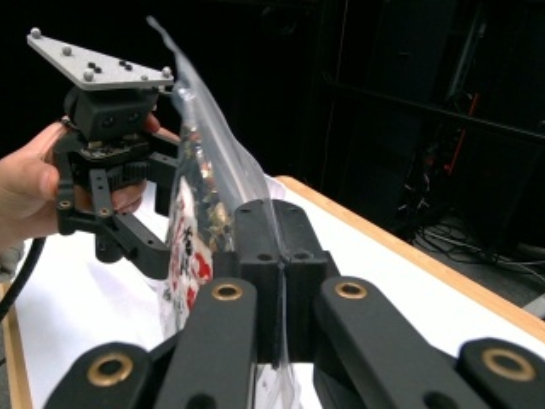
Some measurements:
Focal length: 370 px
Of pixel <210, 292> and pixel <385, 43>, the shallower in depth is pixel <210, 292>.
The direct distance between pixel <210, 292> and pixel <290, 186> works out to 71.0 centimetres.
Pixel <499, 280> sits 176.3 centimetres from the camera.
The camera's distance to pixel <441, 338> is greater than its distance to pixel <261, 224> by 34.6 centimetres.
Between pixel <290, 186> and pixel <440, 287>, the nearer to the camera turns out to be pixel <440, 287>.
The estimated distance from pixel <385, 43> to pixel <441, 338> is 143.8 centimetres.
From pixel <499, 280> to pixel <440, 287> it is 148.4 centimetres.
